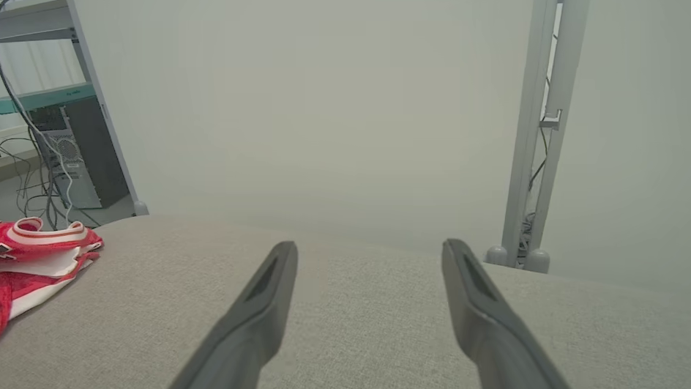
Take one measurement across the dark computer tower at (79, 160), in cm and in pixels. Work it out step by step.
True size: about 44.9 cm
Edge pixels: (60, 104), (95, 207)
Size in pixels = sqrt((95 - 60)^2 + (207 - 104)^2) = 109 px
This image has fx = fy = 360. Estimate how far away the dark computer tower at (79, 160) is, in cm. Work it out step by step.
Distance = focal length * true size / size in pixels = 360 * 44.9 / 109 = 148.3 cm
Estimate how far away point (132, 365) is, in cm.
29.8
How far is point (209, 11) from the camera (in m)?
0.700
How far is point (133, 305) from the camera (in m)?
0.371
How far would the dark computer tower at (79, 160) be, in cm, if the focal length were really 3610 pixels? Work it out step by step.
Distance = focal length * true size / size in pixels = 3610 * 44.9 / 109 = 1487.1 cm
